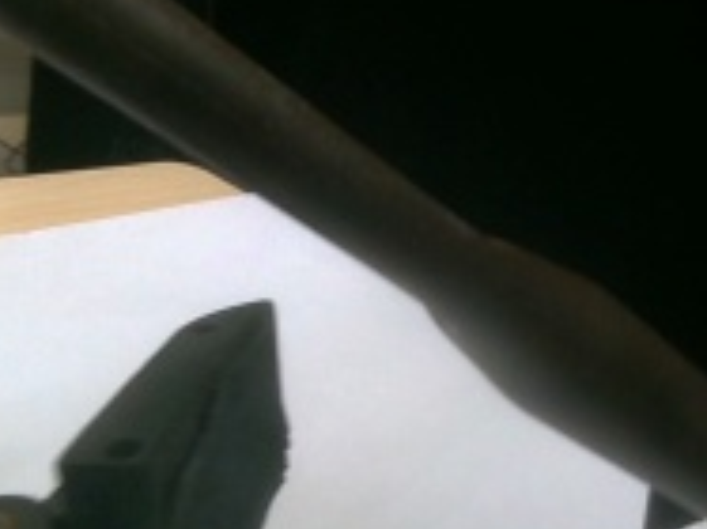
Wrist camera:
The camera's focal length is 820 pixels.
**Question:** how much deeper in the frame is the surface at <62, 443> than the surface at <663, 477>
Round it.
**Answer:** My estimate is 8 in.

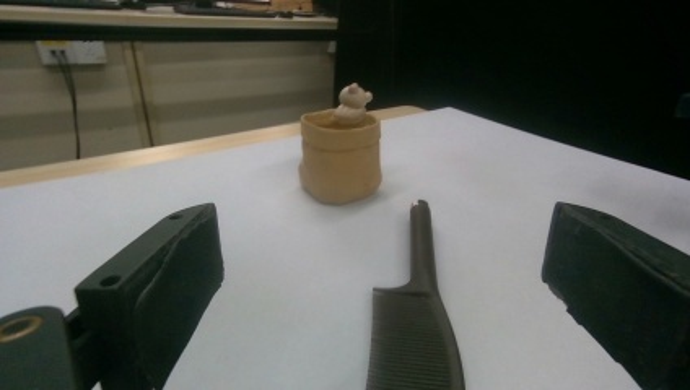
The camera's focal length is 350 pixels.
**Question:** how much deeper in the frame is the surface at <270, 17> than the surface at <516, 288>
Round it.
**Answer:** My estimate is 52 in.

